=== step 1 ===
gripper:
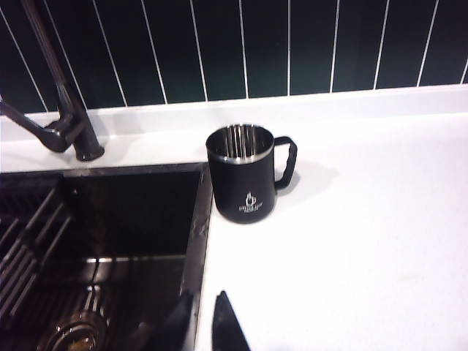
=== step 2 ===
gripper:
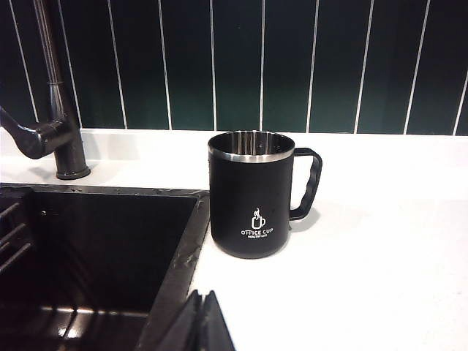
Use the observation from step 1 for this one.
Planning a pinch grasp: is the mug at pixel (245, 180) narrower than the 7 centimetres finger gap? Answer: no
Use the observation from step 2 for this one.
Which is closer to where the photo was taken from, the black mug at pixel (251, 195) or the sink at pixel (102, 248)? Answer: the black mug
